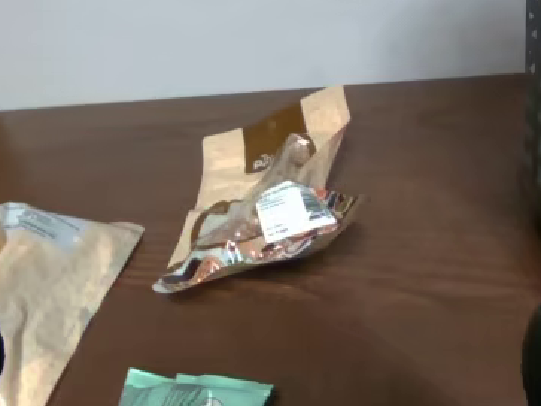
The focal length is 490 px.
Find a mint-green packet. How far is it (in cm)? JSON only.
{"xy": [190, 403], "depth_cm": 23.2}
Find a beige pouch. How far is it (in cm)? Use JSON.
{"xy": [40, 266], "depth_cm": 35.1}
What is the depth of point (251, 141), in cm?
48.9
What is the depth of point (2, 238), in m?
0.358
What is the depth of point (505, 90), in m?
0.529
